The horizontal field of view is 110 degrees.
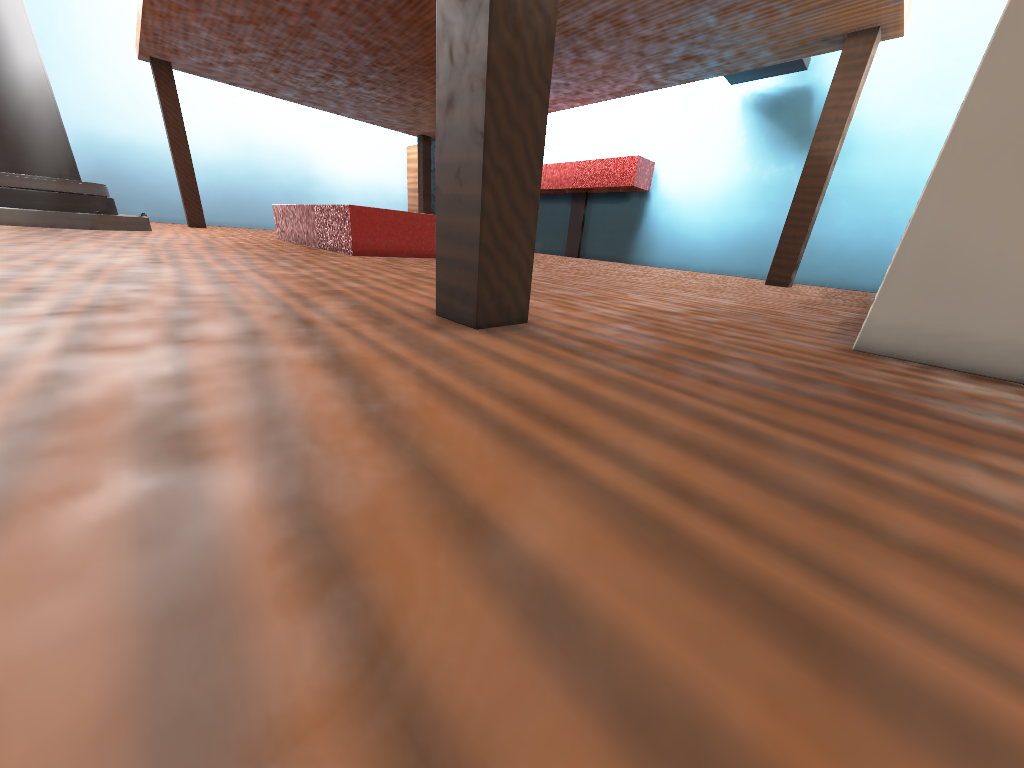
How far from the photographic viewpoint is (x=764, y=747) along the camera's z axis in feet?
0.216

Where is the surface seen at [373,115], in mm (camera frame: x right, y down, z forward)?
(-830, -1610, 2171)

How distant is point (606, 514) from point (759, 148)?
199.5 centimetres

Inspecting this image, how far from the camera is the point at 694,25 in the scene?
3.450 ft

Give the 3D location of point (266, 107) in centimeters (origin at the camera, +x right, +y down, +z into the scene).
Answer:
(-155.0, -174.6, 228.6)

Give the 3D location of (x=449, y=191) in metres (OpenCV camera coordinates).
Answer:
(-0.056, -0.172, 0.323)

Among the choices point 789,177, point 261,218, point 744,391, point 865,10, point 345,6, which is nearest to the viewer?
point 744,391

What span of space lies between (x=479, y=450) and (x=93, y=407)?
16.8 centimetres

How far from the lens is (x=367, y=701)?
0.067m

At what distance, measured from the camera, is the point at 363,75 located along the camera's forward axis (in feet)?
5.261

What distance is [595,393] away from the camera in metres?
0.217

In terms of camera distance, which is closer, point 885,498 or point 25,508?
point 25,508

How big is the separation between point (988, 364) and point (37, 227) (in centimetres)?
199.8

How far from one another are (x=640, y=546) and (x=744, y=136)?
2036mm

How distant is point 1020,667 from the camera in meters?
0.083

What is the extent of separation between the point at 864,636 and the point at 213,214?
314.6cm

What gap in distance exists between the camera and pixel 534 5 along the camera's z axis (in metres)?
0.273

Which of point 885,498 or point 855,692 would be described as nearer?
point 855,692

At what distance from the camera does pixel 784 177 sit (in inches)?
57.90

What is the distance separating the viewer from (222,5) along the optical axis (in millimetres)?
1157

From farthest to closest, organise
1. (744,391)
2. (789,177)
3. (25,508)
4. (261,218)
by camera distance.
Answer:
(261,218)
(789,177)
(744,391)
(25,508)

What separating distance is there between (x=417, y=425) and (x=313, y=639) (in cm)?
9.4
